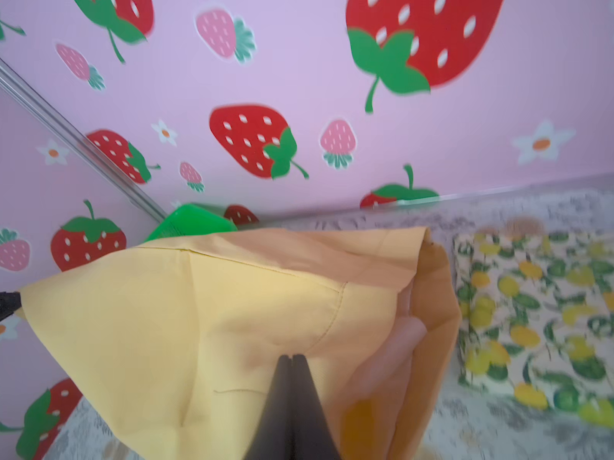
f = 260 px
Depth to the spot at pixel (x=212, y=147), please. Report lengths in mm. 569
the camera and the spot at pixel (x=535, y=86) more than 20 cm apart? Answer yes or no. yes
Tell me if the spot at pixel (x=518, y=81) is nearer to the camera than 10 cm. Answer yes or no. no
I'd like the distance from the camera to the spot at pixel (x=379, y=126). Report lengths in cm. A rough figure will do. 43
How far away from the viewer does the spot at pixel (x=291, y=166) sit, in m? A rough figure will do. 0.54
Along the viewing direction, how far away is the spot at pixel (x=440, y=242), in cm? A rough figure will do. 42
